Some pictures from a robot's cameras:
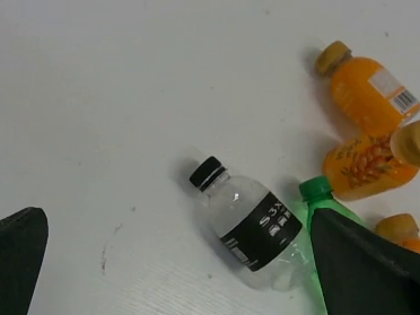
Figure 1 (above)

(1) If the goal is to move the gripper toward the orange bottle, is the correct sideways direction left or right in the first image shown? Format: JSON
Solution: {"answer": "right"}
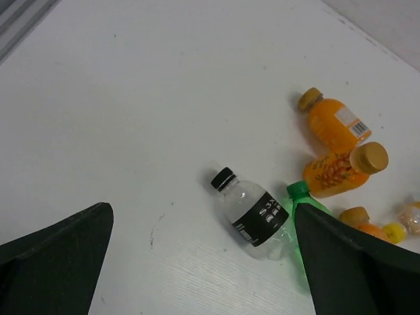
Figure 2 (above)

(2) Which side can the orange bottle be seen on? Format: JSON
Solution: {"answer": "right"}
